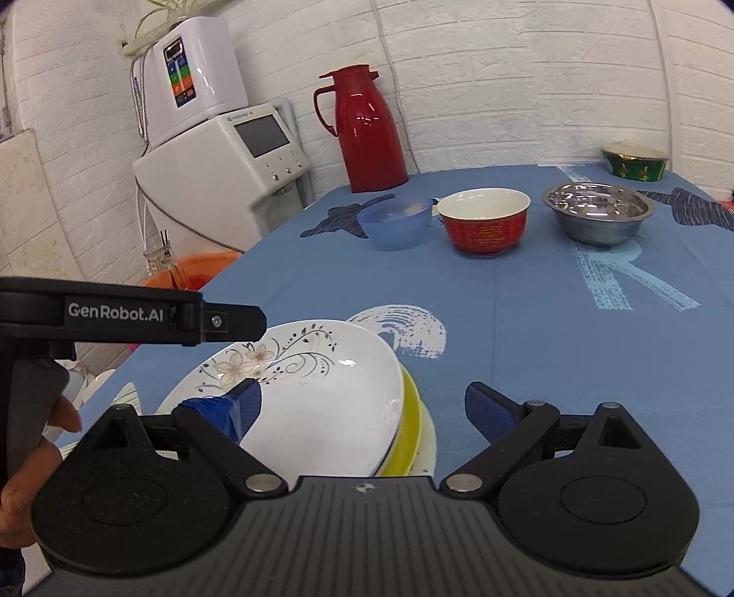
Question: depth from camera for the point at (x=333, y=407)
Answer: Maybe 8.6 inches.

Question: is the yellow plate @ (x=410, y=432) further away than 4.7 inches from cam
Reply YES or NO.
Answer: YES.

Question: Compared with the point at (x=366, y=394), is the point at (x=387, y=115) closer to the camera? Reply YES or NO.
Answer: NO.

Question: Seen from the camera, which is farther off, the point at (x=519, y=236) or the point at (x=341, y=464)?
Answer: It's the point at (x=519, y=236).

